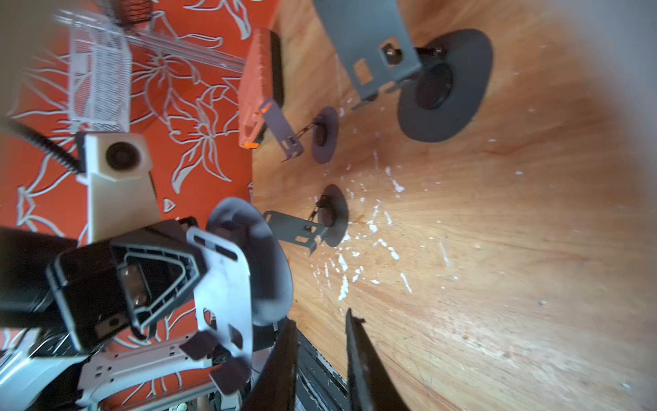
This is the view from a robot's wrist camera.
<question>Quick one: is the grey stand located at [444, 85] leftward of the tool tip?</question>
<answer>no</answer>
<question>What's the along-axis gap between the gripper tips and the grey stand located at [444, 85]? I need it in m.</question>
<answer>0.147</answer>
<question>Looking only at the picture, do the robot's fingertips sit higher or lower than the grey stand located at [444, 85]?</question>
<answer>lower</answer>
